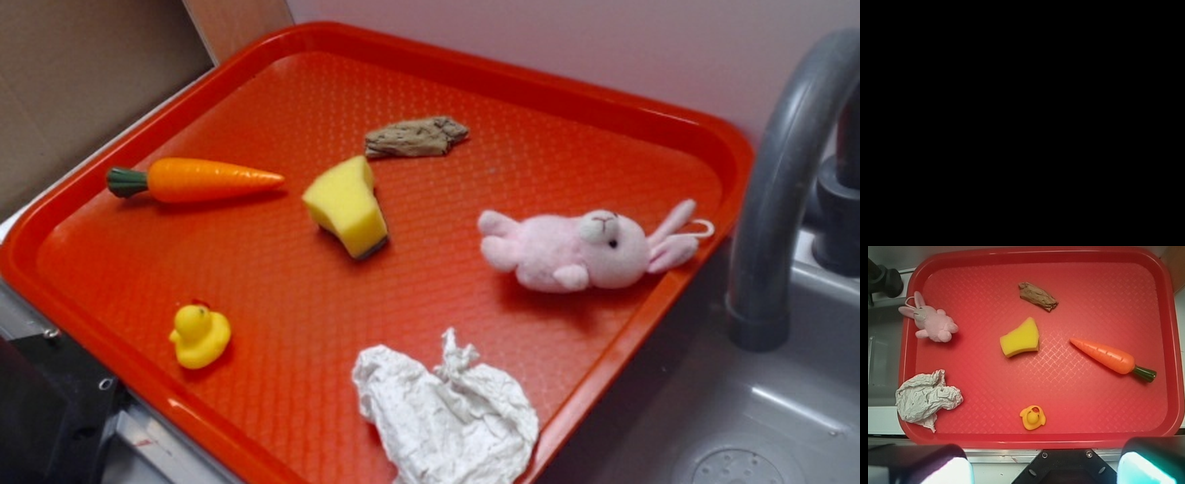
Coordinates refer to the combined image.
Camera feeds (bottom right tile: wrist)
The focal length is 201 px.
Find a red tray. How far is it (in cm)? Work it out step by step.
Location: (1037, 436)
Endpoints: (901, 349), (1178, 346)
Size in the image = √((1178 − 901)² + (349 − 346)²) = 277 px
Physical size ≈ 45.7 cm
Depth = focal length × physical size / size in the image = 201 × 45.7 / 277 = 33.2 cm
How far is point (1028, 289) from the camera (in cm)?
33.3
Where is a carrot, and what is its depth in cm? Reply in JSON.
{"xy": [1105, 357], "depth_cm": 30.5}
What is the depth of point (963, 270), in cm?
35.0
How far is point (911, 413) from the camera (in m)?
0.302
